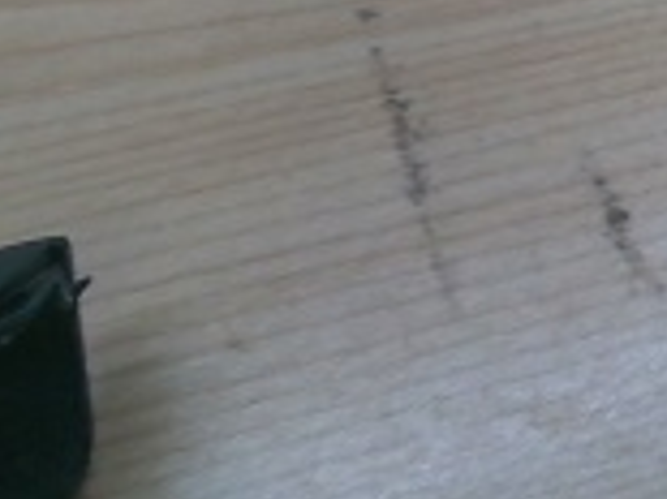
Give me the depth of pixel 118,273. (in cm)
Answer: 11.3
From where this photo was taken, how far away is pixel 66,178, in cm?
Answer: 11.9
how far away is pixel 518,303 from the camera in this shot
(in cm)
Answer: 10.5
Please tell me the depth of pixel 281,15 as seen from the camera. (in cm)
Answer: 12.6
Work out whether pixel 66,440 or pixel 243,40 is the more distant one.
Answer: pixel 243,40
